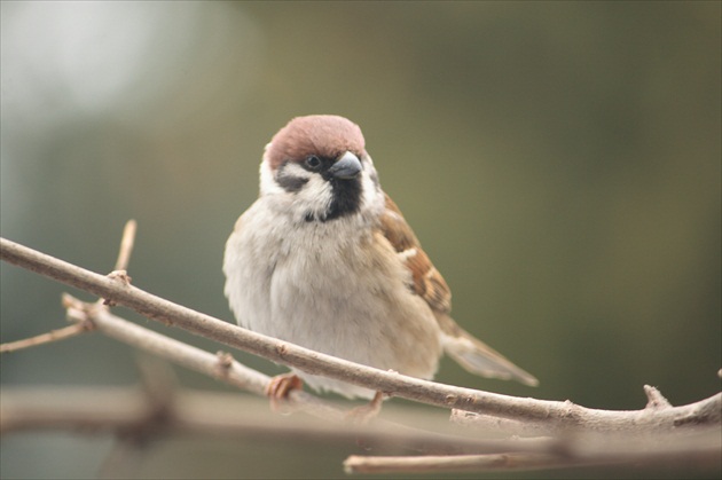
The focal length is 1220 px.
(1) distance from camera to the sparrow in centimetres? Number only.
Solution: 30.1
